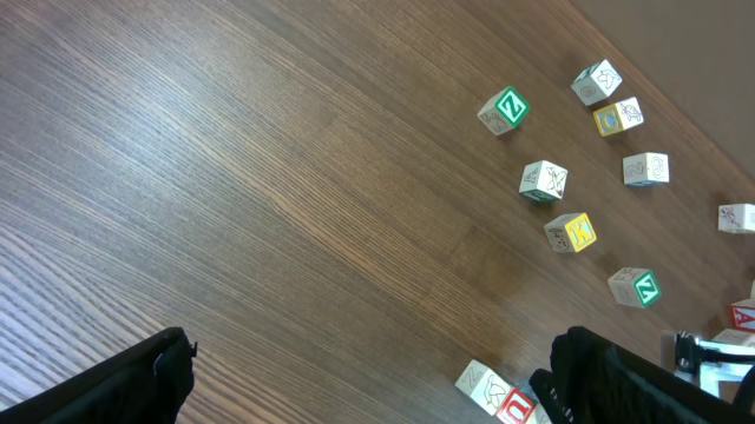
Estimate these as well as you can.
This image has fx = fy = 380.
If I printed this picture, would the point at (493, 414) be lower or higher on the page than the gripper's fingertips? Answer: lower
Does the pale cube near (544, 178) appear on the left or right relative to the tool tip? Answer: right
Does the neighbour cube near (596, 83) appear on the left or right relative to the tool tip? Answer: right
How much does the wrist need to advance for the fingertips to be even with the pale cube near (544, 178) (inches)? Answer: roughly 10.6 in
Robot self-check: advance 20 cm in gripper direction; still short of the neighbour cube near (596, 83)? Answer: yes
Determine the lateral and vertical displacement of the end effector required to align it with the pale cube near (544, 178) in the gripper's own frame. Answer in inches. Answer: 6.2 in right / 2.3 in down
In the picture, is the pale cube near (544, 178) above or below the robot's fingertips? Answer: above
